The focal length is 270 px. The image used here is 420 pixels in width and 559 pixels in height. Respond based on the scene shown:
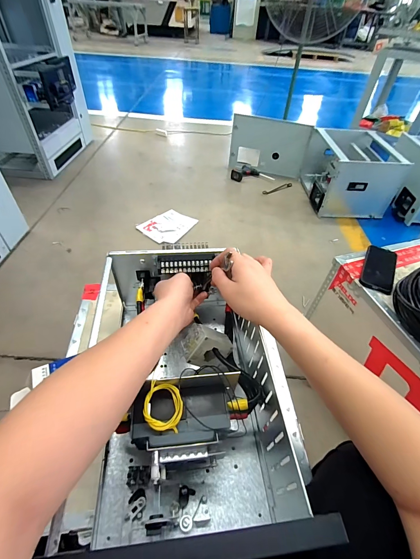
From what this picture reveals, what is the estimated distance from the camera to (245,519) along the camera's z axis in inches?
15.09

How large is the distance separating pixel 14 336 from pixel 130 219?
0.853 meters

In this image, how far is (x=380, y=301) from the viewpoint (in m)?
0.678

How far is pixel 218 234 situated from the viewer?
1.553 meters

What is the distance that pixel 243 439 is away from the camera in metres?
0.452

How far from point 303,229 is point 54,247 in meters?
1.439

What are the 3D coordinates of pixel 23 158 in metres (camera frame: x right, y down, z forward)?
(-1.381, -0.893, 2.010)

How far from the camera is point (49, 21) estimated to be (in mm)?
1714

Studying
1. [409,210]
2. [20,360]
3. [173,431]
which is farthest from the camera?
[409,210]

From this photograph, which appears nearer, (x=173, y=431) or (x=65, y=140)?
(x=173, y=431)

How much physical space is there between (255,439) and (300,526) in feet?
0.619

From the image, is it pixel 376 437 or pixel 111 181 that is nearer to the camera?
pixel 376 437

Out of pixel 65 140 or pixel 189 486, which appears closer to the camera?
pixel 189 486

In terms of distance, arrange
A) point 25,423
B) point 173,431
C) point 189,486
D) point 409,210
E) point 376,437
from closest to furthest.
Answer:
point 25,423, point 376,437, point 173,431, point 189,486, point 409,210

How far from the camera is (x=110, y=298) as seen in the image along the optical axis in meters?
0.639

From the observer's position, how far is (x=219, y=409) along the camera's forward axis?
1.226 feet

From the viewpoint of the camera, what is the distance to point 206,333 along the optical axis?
1.512 feet

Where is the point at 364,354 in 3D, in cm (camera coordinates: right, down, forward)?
(42.2, 20.5, 74.4)

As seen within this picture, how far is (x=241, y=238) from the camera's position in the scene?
1.507 m

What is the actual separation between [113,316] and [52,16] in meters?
2.190

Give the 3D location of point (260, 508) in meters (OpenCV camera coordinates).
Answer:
(0.073, 0.329, 0.392)

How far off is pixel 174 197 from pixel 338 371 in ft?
5.506

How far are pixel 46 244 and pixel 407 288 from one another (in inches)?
61.28
